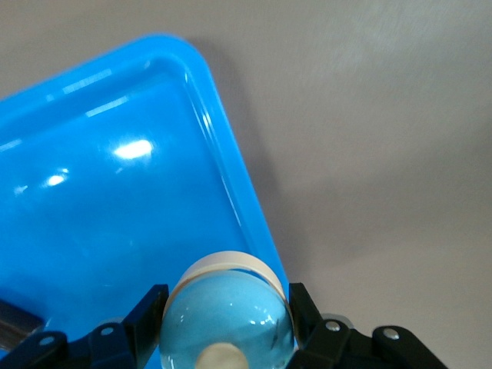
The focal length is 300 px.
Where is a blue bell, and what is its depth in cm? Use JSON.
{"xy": [226, 307], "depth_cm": 11.7}
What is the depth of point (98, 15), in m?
0.22
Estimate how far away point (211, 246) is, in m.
0.26
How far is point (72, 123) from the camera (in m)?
0.24
